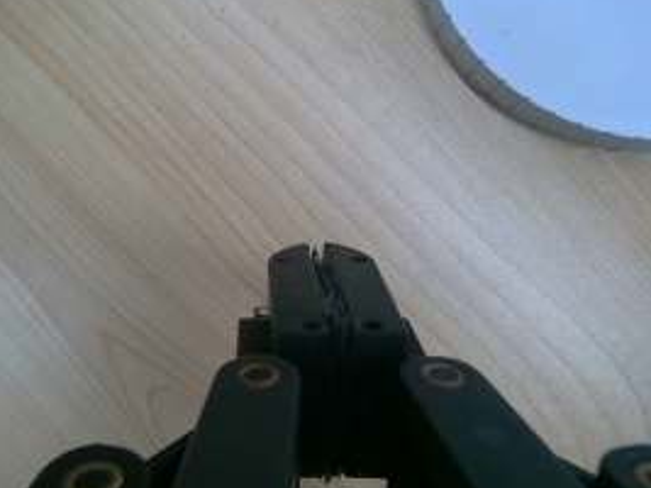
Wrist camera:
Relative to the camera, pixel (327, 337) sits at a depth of 3.2 inches.
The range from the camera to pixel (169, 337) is 8.0 inches.
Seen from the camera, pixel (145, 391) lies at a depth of 8.0 inches.
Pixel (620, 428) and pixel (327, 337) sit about 6.8 inches from each other.
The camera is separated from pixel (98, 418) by 7.9 inches.
